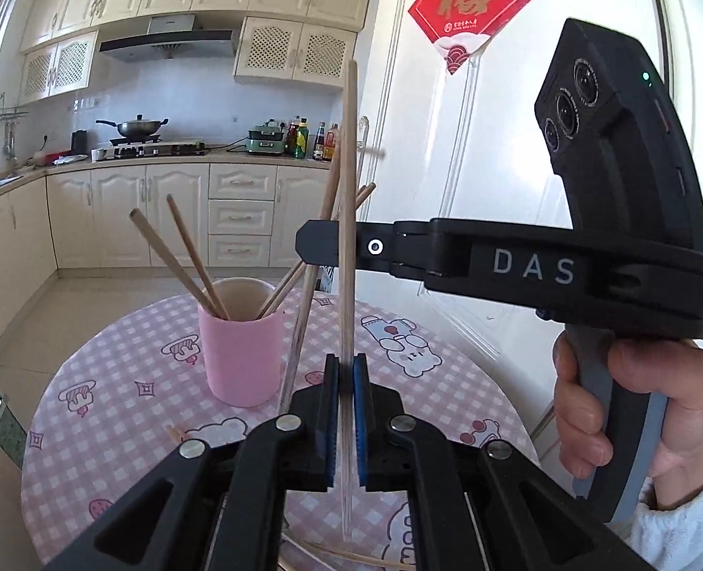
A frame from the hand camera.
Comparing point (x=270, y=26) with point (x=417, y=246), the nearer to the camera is point (x=417, y=246).
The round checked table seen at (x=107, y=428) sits 21 centimetres from the camera.
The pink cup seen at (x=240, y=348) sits 25 centimetres from the camera.
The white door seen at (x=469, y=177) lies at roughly 53 centimetres from the camera.
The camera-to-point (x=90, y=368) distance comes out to 26 centimetres.
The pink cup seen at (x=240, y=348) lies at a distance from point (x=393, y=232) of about 20 centimetres.
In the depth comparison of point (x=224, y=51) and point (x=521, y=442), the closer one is point (x=521, y=442).
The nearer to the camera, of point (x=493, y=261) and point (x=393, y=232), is point (x=493, y=261).
